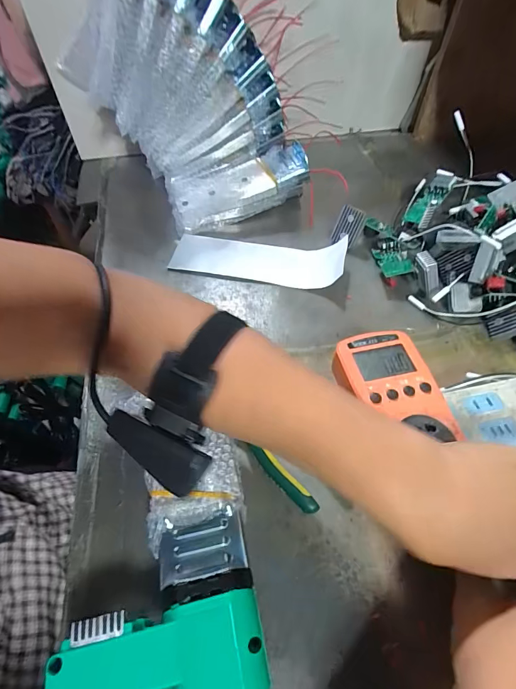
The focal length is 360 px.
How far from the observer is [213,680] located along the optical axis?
19.2 centimetres

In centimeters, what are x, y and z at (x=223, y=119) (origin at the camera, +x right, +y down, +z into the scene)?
(-4.4, -28.7, 46.1)

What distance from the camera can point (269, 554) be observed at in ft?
0.887

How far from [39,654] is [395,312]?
1.513ft

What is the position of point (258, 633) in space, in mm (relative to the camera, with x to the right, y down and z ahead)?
(0, 171, 213)

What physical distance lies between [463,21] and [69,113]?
0.568m

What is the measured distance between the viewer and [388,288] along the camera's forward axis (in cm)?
43.6

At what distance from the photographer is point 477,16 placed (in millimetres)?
463

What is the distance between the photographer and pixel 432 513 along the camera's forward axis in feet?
0.612

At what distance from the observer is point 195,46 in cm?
40.8

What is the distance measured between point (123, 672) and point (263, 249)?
1.339 ft

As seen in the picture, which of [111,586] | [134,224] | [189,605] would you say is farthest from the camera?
[134,224]

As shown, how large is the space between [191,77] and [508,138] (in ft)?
1.859

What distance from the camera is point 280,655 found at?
236mm

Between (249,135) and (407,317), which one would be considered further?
(249,135)

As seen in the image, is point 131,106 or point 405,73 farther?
point 405,73

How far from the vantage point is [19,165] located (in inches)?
44.69

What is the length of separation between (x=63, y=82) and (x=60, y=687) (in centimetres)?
68.2

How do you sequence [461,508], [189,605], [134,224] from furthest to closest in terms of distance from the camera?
1. [134,224]
2. [189,605]
3. [461,508]

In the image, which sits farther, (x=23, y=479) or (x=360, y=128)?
(x=360, y=128)

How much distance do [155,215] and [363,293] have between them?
351 mm

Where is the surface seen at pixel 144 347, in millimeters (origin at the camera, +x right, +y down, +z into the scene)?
(-67, 2, 211)

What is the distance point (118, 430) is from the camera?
0.759 ft
